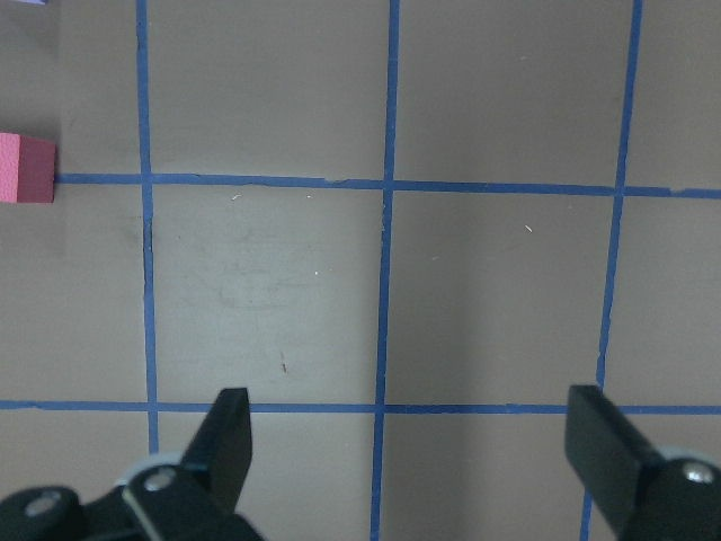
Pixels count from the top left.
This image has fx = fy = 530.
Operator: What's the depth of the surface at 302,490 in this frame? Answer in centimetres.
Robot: 58.3
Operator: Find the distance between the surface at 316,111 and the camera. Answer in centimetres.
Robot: 51.9
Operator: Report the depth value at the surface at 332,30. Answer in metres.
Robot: 0.508
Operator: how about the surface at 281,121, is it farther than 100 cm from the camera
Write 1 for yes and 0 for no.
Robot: 0
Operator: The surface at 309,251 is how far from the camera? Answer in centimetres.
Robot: 54.1
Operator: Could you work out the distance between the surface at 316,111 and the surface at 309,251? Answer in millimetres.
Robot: 140
